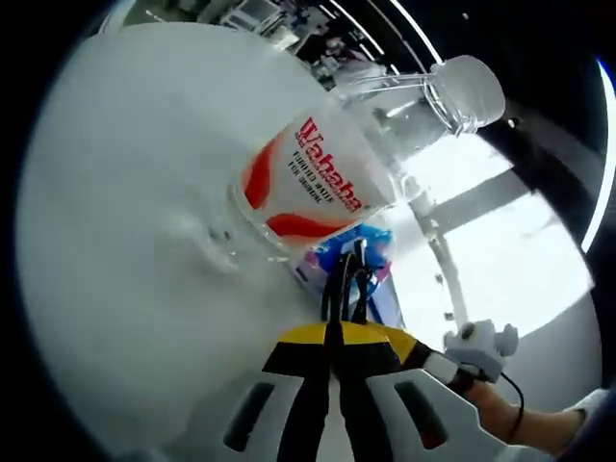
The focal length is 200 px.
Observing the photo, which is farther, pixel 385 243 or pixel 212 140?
pixel 385 243

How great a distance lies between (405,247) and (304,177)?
1.970ft

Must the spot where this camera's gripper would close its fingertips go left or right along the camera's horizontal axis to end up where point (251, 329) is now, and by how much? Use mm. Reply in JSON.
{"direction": "left", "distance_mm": 49}

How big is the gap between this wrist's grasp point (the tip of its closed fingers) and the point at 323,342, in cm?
4.1

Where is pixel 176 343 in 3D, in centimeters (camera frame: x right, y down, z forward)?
(-8.2, 5.8, 7.7)

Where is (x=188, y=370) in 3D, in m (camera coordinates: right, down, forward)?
(-0.076, 0.073, 0.074)

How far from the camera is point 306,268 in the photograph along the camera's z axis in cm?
18.1

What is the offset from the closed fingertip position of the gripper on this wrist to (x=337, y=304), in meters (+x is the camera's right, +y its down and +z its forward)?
(0.009, -0.005, 0.006)

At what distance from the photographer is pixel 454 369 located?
123 millimetres

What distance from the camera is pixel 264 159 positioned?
2.89 inches

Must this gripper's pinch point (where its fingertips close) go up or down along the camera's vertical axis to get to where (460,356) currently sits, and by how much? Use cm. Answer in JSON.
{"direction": "down", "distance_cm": 8.7}

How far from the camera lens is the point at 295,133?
0.065 metres

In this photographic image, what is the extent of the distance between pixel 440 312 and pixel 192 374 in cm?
99.5

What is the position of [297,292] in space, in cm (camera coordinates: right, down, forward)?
(-2.6, 4.9, 17.3)

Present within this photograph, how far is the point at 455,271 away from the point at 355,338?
264.8 cm

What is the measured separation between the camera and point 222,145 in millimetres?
163

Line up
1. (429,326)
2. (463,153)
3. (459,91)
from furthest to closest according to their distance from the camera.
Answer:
(463,153)
(429,326)
(459,91)

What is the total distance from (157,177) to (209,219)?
52 millimetres

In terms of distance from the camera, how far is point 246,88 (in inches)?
9.30

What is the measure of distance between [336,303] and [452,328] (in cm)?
141.9

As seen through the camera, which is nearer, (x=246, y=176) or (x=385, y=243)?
(x=246, y=176)

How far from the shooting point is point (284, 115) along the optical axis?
29.5 centimetres

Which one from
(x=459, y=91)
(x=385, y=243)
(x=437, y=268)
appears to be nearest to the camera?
(x=459, y=91)

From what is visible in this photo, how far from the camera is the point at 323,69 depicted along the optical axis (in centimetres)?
196.0

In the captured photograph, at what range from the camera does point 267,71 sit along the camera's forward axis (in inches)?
12.85

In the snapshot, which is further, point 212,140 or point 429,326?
point 429,326

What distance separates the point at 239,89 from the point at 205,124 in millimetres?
124
